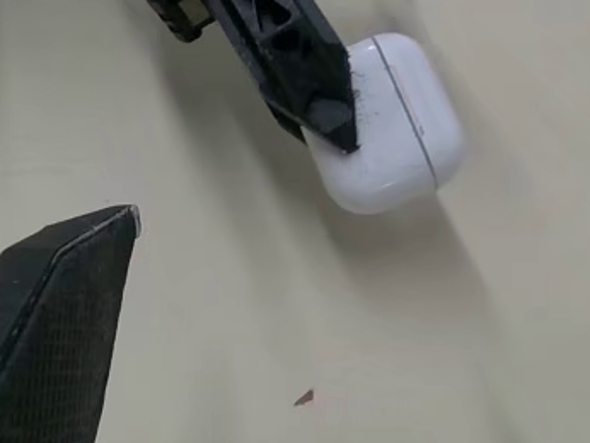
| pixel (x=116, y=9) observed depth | 283mm |
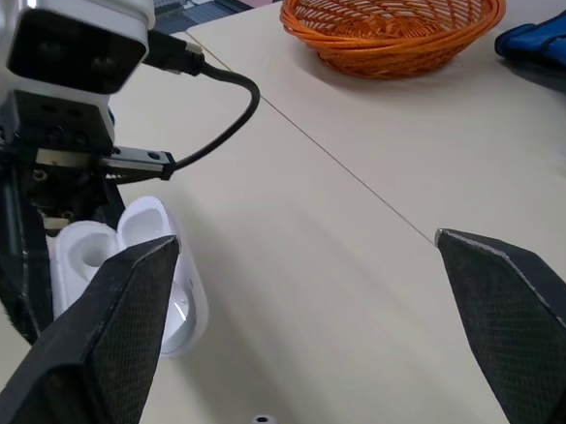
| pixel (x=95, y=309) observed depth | 63mm |
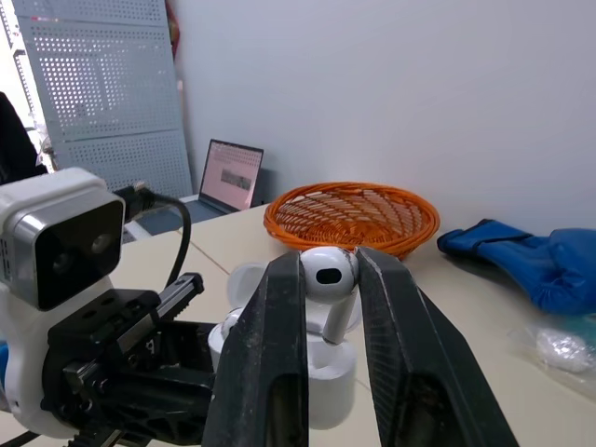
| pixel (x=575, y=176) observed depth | 498mm |
